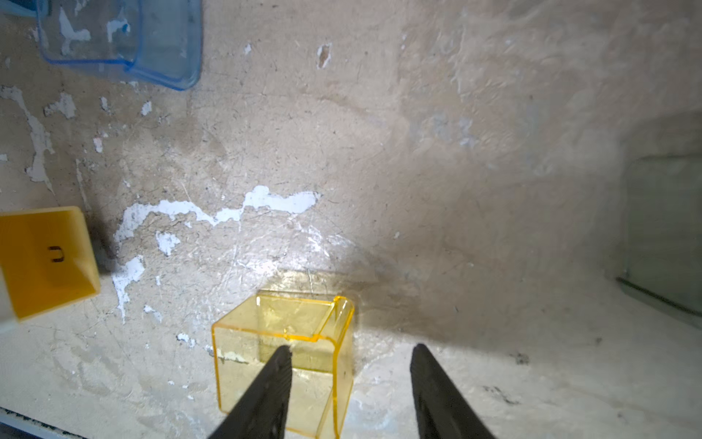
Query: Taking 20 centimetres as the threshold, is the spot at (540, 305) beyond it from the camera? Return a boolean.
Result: False
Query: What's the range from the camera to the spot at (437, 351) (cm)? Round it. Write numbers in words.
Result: Twelve centimetres
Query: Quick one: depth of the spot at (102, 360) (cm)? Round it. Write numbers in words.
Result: Seventeen centimetres
